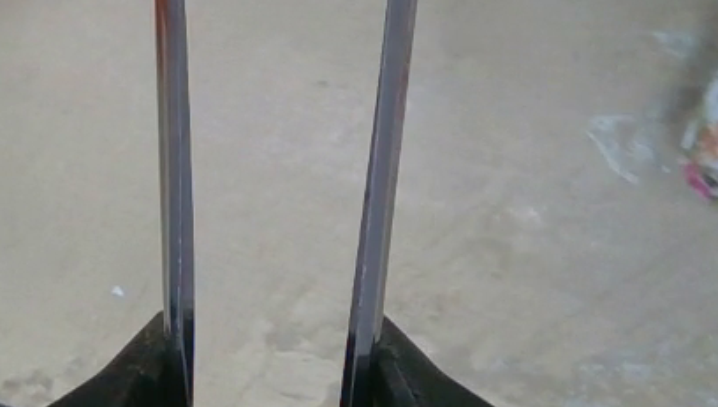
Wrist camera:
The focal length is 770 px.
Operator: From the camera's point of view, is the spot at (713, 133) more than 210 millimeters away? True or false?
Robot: true
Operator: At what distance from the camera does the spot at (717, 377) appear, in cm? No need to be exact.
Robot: Roughly 34 centimeters from the viewpoint.
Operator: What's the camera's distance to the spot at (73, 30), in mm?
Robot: Estimated at 297 millimeters.
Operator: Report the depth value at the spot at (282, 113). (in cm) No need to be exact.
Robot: About 31 centimeters from the camera.
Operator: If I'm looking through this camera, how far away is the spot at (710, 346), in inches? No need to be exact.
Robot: Looks like 13 inches.
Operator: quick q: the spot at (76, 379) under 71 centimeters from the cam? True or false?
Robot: true
